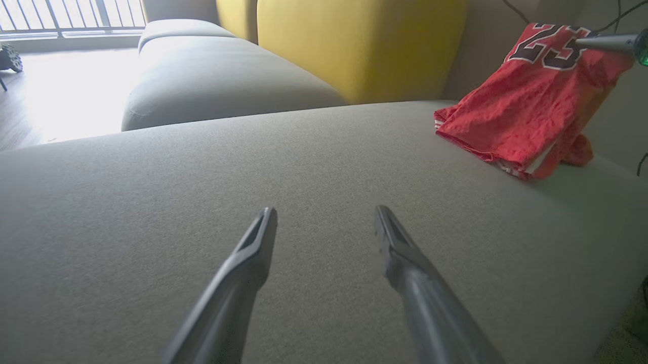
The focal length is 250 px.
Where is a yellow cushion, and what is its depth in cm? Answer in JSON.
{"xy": [354, 45], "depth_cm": 72.1}
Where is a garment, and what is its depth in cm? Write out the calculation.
Position in the image: (527, 111)
Opposite edges: (498, 162), (574, 27)
Span in pixels = sqrt((574 - 498)^2 + (162 - 27)^2) = 155 px
Actual span ≈ 20.7 cm
Distance from the camera = focal length * actual span / span in pixels = 250 * 20.7 / 155 = 33.4 cm
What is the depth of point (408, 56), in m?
0.701
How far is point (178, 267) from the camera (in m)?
0.182
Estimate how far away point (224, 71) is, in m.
0.716
